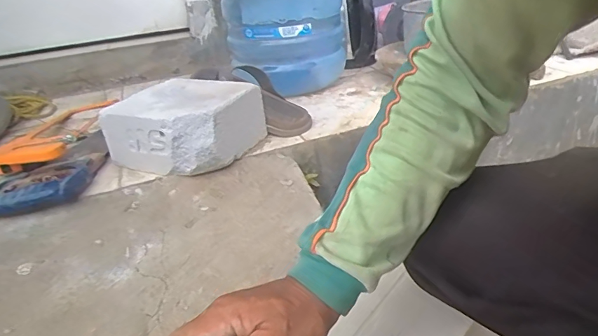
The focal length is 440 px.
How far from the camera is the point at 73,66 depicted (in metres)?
1.115

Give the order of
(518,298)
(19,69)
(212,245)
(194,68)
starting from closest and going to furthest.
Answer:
(518,298), (212,245), (19,69), (194,68)

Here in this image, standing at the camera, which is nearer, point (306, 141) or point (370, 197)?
point (370, 197)

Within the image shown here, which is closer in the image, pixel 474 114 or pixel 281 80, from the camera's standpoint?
pixel 474 114

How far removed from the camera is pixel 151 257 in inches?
22.86

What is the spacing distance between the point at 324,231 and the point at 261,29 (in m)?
0.636

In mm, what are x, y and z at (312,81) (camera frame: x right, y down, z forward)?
(29, -191, 957)

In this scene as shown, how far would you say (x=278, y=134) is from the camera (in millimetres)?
766

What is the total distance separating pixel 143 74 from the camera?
1181 millimetres

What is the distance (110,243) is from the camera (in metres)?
0.603

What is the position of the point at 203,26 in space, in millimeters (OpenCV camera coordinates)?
(-261, -387, 1198)

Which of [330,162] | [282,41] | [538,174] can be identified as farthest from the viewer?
[282,41]

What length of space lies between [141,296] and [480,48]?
0.466m

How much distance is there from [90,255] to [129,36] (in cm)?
79.4

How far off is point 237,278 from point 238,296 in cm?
23.0

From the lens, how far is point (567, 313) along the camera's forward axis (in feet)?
1.134

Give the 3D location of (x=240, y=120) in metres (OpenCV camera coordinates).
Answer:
(-0.093, -0.075, 0.697)

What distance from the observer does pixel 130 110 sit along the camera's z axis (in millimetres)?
663

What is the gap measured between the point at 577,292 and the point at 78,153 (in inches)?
29.03

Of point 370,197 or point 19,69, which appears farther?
point 19,69

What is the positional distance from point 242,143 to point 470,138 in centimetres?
41.7

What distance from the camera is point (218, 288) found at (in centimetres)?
54.5

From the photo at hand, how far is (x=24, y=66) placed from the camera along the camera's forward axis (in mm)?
1069
